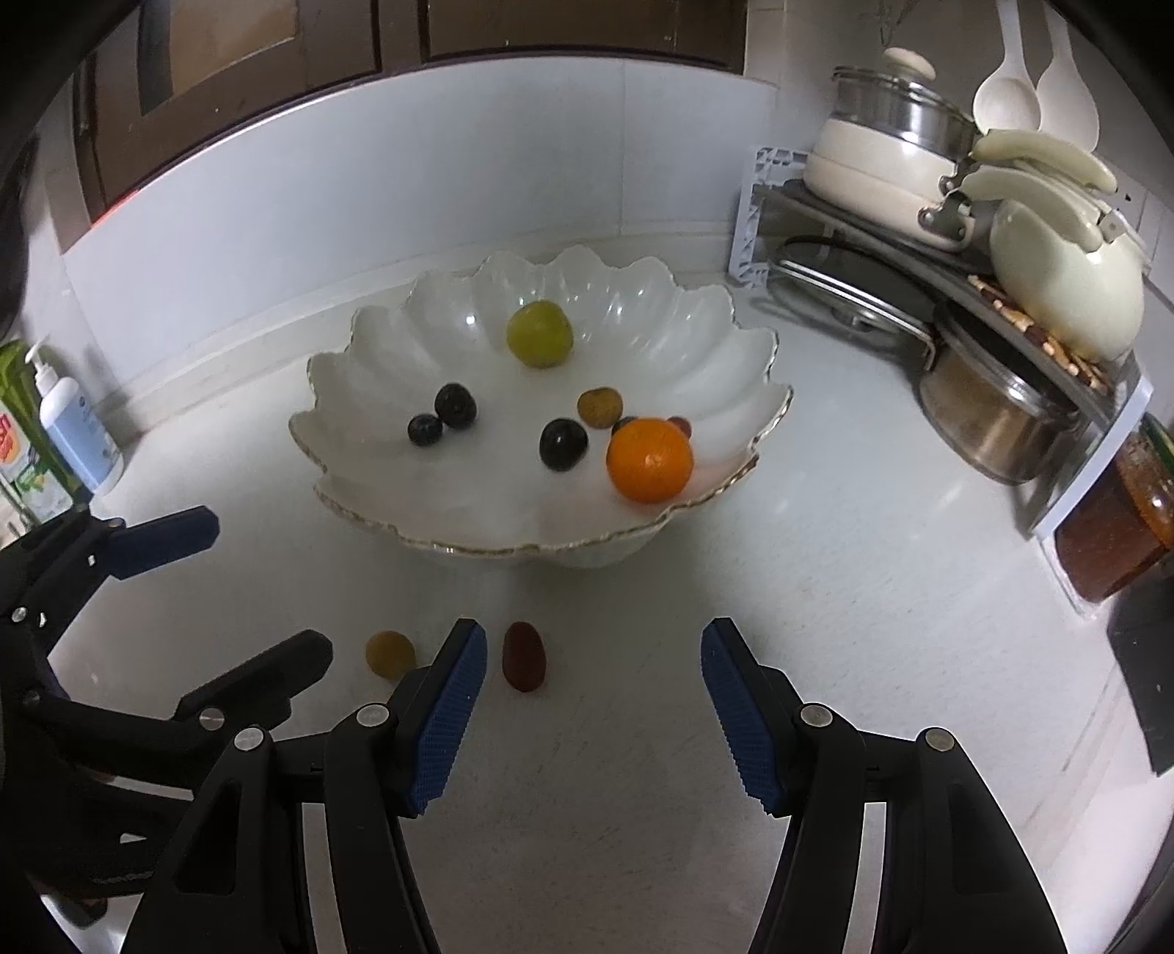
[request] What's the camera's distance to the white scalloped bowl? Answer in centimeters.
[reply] 25
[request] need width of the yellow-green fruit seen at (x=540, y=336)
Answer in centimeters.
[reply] 4
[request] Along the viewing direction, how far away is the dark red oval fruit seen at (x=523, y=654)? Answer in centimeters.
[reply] 18
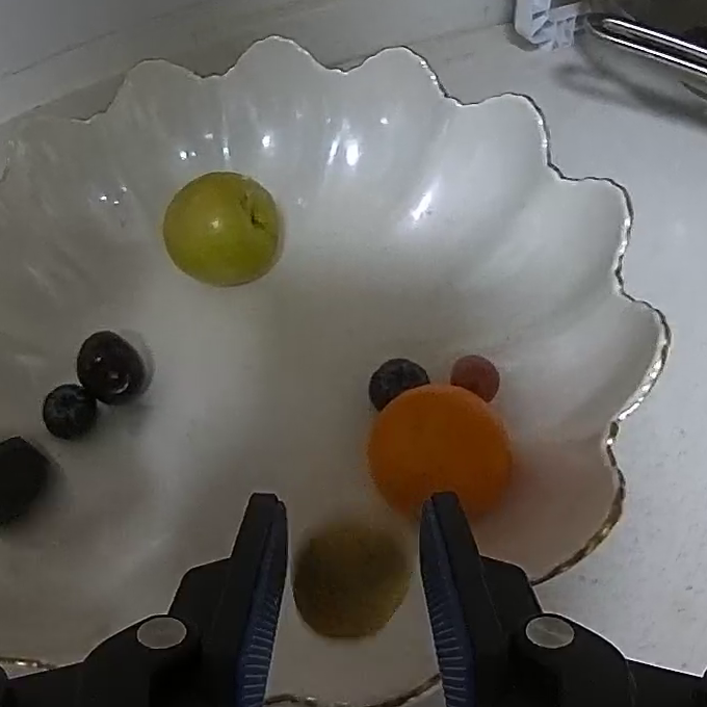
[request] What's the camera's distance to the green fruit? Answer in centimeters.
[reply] 24
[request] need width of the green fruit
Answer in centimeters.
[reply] 5
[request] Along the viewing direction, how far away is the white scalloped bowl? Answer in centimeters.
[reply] 27
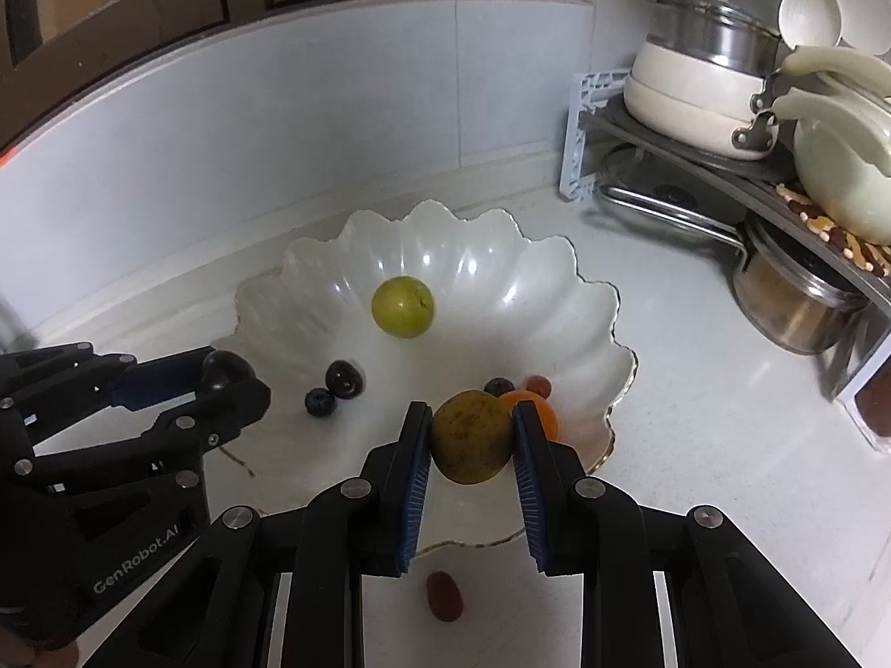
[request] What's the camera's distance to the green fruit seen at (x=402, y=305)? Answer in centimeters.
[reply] 29
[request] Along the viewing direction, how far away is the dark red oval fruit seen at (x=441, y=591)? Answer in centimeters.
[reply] 18
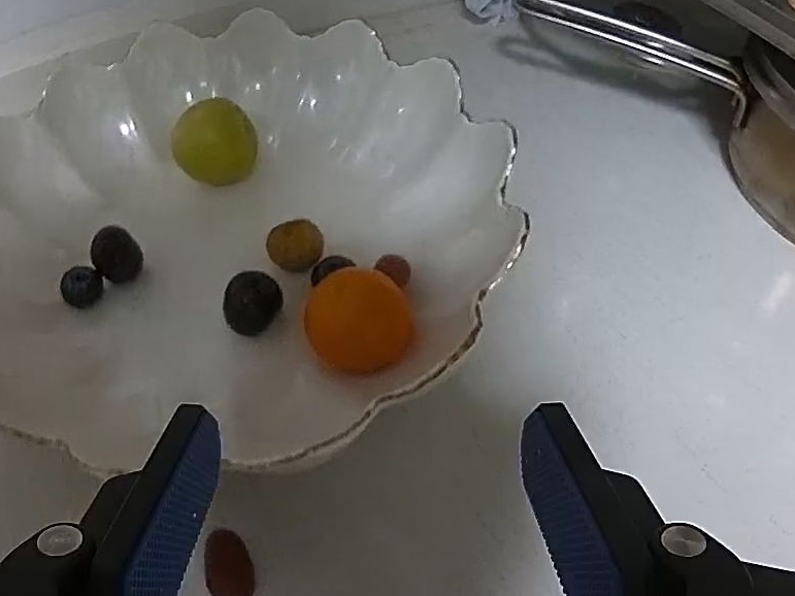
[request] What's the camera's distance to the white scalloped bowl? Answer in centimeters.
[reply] 35
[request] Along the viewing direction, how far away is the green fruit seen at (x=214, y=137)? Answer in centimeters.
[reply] 32
